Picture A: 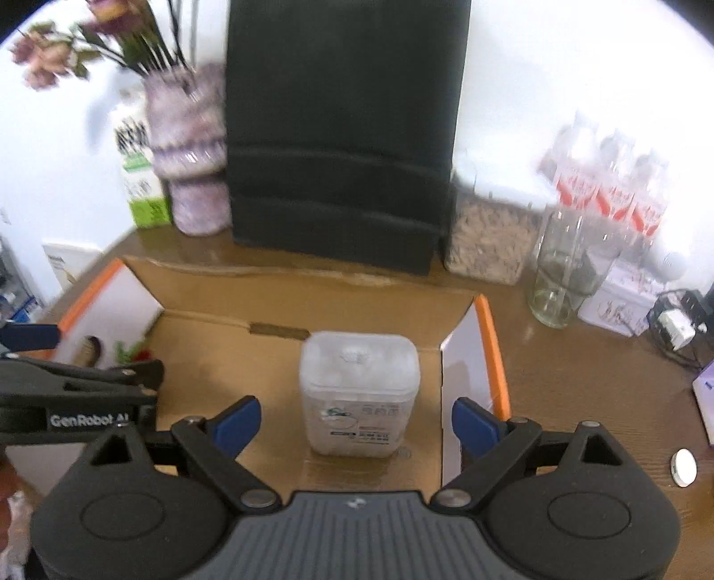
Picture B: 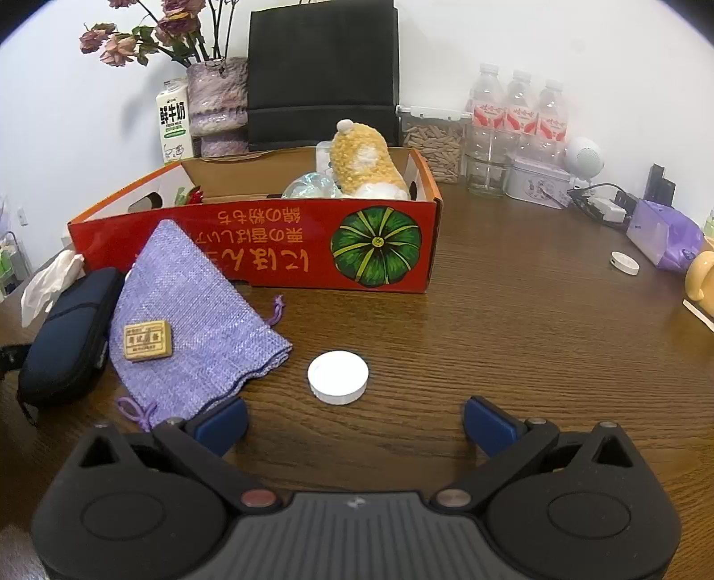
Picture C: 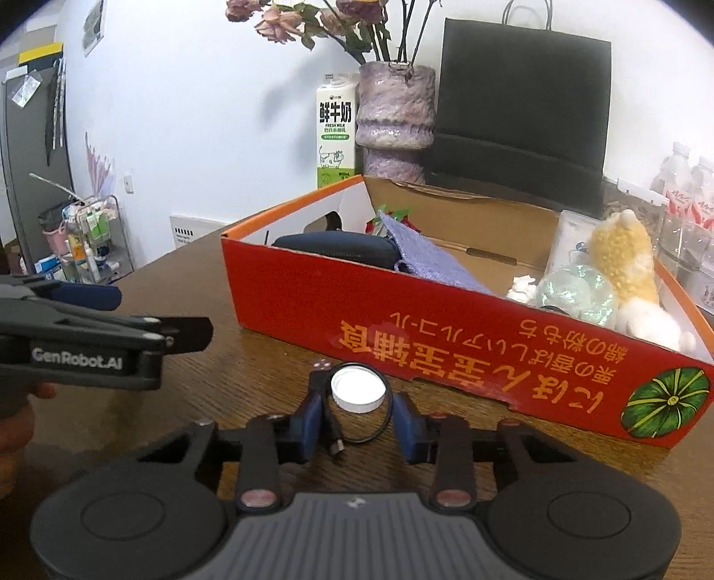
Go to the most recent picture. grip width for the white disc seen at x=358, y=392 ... 3.2 cm
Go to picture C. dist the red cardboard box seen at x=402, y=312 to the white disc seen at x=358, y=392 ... 4.9 cm
